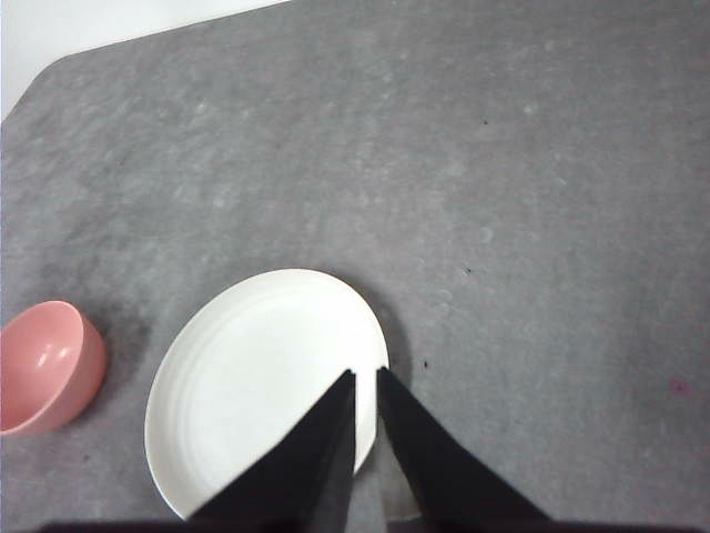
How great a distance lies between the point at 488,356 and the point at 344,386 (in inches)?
10.34

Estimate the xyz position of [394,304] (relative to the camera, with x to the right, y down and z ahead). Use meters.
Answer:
(0.025, 0.032, 0.403)

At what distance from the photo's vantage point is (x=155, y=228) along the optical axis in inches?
21.92

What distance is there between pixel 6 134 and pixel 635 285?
92.2cm

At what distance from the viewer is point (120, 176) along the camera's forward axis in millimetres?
634

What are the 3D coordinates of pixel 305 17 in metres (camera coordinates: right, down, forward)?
(-0.079, -0.338, 0.686)

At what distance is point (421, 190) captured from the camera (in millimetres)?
455

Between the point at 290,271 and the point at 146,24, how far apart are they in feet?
2.065

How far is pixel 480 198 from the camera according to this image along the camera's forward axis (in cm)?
42.8

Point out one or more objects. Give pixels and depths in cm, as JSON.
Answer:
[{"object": "bowl", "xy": [44, 364], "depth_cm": 48.9}]

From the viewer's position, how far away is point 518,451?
1.039 feet

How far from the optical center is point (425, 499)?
0.071 metres

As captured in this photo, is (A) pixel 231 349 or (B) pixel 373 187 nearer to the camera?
(A) pixel 231 349

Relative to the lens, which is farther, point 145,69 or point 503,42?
point 145,69

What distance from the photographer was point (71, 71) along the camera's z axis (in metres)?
0.851

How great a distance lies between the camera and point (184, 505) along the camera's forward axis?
0.351 metres

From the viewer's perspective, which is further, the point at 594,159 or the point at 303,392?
the point at 594,159

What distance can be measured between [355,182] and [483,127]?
5.16 inches
